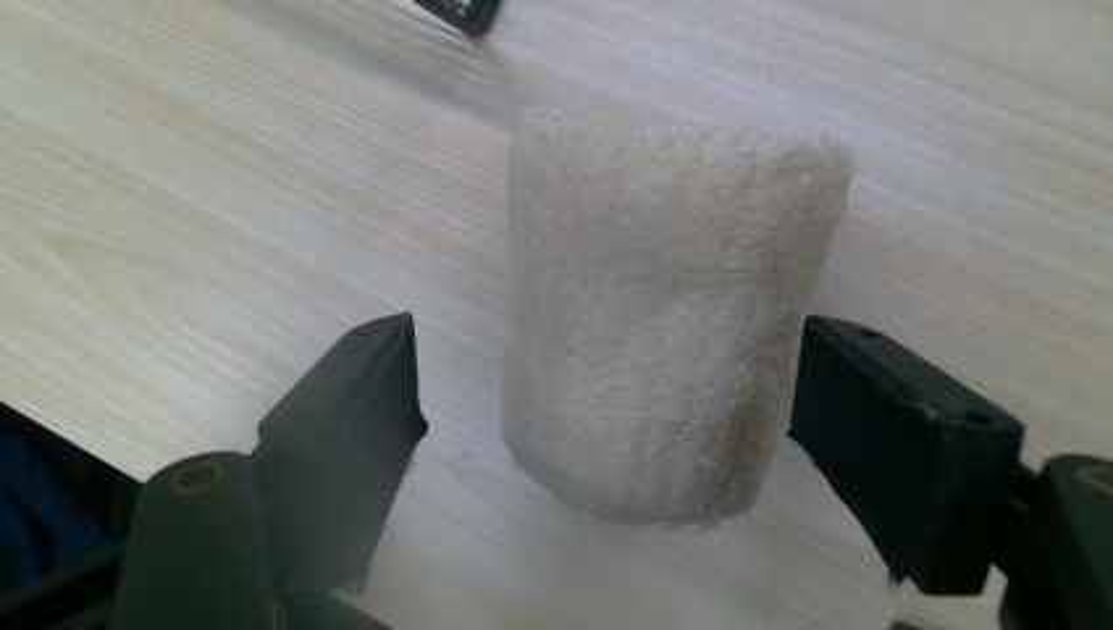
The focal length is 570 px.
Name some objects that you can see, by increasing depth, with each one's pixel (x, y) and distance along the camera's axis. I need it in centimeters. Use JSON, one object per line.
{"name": "black plastic object", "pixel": [195, 555], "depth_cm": 6.5}
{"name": "black plastic object", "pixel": [332, 458], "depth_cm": 8.2}
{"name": "black plastic object", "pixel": [925, 463], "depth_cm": 8.5}

